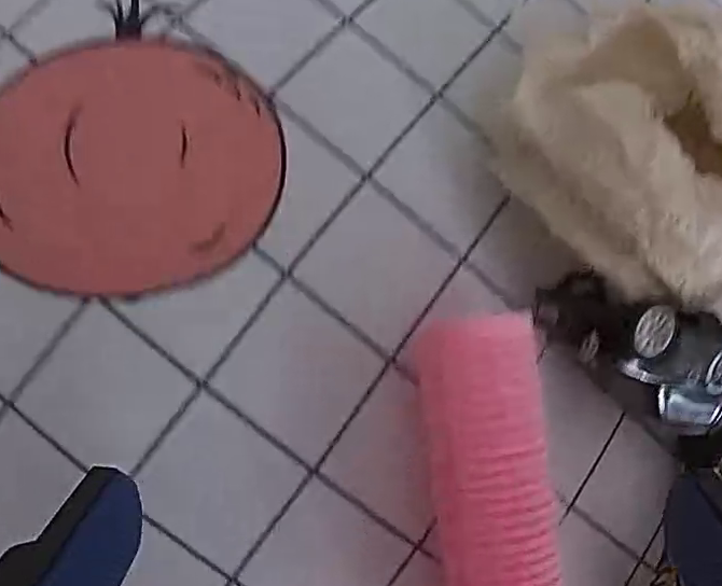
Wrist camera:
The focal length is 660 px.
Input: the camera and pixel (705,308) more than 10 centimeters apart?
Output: yes
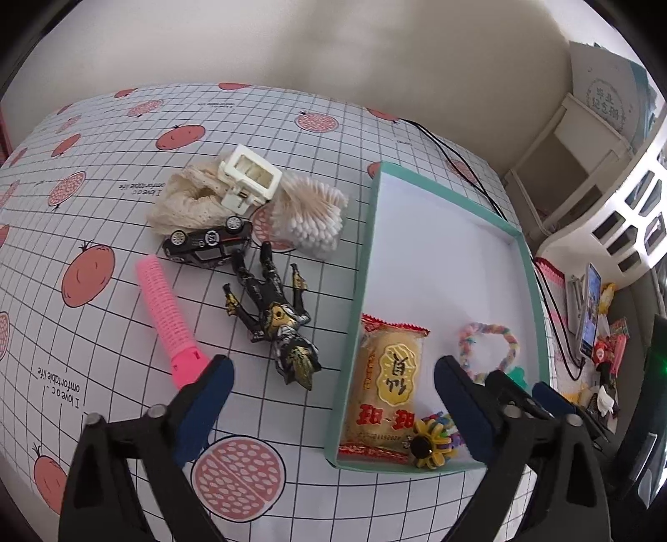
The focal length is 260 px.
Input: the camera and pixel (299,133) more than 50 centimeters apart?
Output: no
